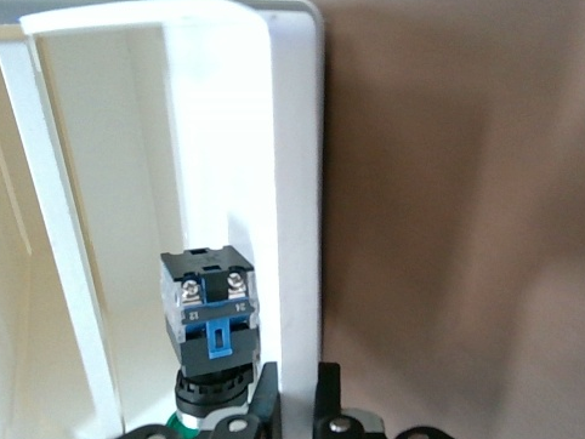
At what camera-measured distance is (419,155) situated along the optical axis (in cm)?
21.9

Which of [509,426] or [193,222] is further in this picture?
[193,222]

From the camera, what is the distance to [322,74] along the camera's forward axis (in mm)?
290

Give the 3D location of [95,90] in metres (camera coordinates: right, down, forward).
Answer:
(-0.126, -0.083, 0.313)

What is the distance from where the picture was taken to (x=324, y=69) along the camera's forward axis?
289mm

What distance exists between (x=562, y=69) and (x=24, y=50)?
213 millimetres

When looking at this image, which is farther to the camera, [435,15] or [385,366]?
[385,366]

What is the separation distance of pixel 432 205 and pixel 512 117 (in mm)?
60

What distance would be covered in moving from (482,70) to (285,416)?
0.473 feet

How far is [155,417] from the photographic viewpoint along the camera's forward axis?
0.335m

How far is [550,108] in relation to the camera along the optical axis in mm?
153

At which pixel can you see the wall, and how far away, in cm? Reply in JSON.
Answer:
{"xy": [297, 237], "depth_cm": 12.6}

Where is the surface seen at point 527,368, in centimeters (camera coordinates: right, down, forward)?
(9.3, 5.9, 17.8)

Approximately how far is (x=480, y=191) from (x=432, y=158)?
32 millimetres

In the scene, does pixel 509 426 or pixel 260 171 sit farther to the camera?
pixel 509 426

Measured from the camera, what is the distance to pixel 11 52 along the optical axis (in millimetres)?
210

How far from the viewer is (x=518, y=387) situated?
183 millimetres

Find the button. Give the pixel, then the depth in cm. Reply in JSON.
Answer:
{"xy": [206, 321], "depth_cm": 19.6}

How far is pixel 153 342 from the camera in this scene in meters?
0.352
